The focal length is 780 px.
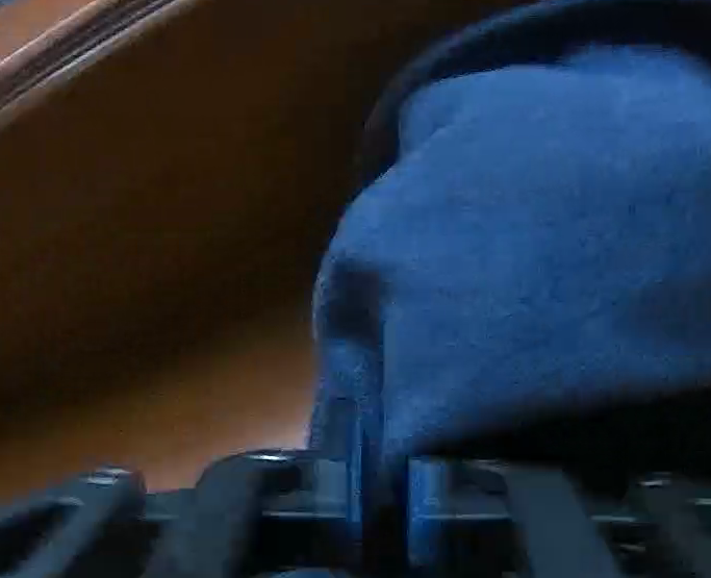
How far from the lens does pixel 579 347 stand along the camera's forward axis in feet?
0.387

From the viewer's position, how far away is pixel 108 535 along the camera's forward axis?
0.087m

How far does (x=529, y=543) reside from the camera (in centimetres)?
8.3

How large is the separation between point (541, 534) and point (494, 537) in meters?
0.015

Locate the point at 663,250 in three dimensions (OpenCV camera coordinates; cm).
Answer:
(4.9, -0.6, 11.7)

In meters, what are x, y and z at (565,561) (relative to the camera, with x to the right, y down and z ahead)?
(0.022, 0.029, 0.077)

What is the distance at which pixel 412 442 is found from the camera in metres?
0.121

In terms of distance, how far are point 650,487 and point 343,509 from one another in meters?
0.042

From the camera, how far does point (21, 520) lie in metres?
0.086

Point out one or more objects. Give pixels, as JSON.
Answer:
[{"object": "navy sleeve", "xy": [624, 252]}]

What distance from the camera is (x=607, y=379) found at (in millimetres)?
117

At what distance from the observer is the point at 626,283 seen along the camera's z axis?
11.8 centimetres

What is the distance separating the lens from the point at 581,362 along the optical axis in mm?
117
